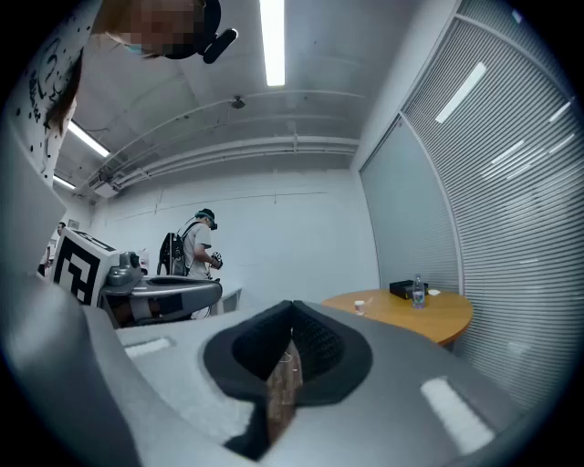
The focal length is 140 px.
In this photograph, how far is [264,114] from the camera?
1.960 meters

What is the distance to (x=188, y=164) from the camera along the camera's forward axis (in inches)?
73.88

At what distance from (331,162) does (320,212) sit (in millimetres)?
1060

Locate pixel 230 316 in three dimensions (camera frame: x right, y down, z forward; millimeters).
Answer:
(-40, 54, 75)

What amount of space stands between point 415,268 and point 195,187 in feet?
11.423

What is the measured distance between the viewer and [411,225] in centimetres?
109.4

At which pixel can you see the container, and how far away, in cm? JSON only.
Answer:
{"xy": [360, 306], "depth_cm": 67.4}

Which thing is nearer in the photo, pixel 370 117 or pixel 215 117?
pixel 370 117

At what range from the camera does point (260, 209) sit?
2138 millimetres

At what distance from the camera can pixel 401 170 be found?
115.1 centimetres

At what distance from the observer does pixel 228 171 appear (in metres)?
2.311

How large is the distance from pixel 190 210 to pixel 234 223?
3.176 feet

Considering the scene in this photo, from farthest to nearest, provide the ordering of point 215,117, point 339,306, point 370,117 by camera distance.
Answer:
point 215,117, point 370,117, point 339,306

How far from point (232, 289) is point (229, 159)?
200.6cm

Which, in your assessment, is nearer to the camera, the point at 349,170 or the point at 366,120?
the point at 366,120

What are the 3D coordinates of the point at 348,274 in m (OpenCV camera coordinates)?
(0.788, 0.611, 1.886)

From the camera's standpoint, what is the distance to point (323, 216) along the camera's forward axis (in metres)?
2.108

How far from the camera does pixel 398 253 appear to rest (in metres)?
1.293
